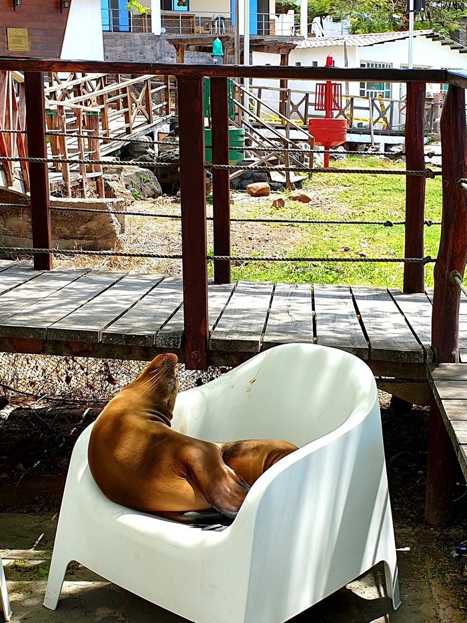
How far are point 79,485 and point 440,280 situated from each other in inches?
67.3

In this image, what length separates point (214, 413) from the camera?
11.8 ft

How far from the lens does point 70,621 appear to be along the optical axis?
10.2 feet

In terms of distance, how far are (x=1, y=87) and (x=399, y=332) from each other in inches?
285

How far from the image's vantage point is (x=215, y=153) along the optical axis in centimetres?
482

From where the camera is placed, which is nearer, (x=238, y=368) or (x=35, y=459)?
(x=238, y=368)

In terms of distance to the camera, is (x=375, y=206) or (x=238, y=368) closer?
(x=238, y=368)

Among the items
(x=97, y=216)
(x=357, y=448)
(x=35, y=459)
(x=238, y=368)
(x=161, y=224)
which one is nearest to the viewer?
(x=357, y=448)

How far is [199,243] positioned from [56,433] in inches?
66.2

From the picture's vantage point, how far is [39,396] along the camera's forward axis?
5531 millimetres

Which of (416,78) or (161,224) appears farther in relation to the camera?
(161,224)

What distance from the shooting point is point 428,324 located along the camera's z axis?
4.25 m

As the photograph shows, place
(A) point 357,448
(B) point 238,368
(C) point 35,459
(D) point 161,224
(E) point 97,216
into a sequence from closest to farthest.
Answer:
1. (A) point 357,448
2. (B) point 238,368
3. (C) point 35,459
4. (E) point 97,216
5. (D) point 161,224

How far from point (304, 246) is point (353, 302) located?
5.41 metres

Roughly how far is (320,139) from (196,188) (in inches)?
569

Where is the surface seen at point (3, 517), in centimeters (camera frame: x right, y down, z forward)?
(-103, 92, 403)

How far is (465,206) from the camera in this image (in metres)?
3.67

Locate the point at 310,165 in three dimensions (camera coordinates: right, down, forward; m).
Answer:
(1.38, -2.61, 16.35)

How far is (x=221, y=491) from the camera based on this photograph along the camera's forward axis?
303 cm

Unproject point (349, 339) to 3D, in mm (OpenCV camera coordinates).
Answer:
(508, 123, 3970)

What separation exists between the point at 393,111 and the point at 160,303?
22265 mm

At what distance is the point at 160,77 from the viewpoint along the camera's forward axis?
2365 centimetres

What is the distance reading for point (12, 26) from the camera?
866 inches
